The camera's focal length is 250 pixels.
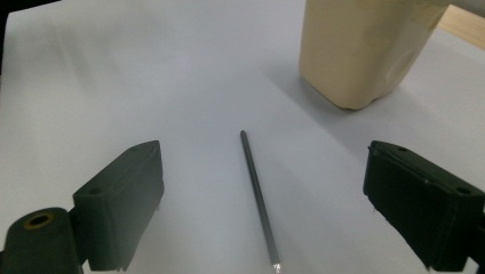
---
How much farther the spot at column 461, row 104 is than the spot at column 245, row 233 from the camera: 2.0 in.
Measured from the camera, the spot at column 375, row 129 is 8.7 in away.
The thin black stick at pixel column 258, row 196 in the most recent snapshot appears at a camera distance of 7.6 in.
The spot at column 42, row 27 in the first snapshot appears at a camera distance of 14.7 in.
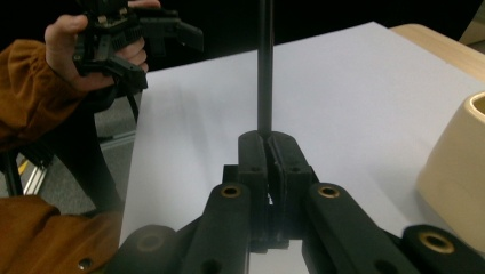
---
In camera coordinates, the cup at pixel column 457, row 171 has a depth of 7.5 in.
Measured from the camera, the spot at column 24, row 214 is 13.3 in away.
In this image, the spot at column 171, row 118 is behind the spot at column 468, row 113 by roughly 8.8 in.
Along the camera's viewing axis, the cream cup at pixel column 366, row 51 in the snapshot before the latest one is 7.0 in out.
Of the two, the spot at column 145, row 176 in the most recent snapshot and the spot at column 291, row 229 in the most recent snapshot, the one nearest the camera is the spot at column 291, row 229 in the most recent snapshot.
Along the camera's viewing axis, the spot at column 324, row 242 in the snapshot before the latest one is 6.8 in out.
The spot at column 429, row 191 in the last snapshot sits 8.9 in from the camera.
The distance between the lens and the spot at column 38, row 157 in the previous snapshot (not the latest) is 9.2 in.
